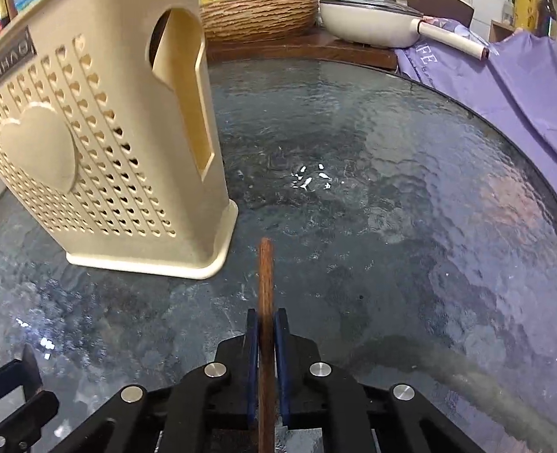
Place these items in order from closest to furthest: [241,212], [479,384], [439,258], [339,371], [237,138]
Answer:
[339,371] → [479,384] → [439,258] → [241,212] → [237,138]

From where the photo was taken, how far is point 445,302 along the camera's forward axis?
5.18 inches

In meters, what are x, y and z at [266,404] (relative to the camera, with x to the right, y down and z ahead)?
(-0.004, 0.074, 0.096)

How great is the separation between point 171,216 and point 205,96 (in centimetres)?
6.0

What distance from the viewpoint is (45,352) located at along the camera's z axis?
0.382 feet

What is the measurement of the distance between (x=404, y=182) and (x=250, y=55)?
0.58 m

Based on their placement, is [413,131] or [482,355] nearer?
[482,355]

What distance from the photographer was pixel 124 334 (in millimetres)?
129

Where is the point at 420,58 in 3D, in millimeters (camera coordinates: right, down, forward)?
(354, -420, 509)

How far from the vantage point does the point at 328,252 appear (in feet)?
0.53

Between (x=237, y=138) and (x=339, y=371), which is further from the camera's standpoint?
(x=237, y=138)

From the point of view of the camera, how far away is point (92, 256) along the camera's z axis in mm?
156

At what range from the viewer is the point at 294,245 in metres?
0.17

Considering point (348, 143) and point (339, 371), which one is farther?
point (348, 143)

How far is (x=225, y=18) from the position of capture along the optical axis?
1.818ft

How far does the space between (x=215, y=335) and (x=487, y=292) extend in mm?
167

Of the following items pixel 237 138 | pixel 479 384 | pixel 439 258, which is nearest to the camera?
pixel 479 384

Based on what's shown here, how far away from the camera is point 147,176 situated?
9.6cm

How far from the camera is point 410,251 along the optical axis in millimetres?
156

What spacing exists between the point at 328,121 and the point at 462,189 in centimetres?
15.2

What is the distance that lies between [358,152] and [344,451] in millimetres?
225

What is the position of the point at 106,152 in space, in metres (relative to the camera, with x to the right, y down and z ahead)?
(-0.065, -0.030, 0.086)

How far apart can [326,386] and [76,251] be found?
0.19 metres
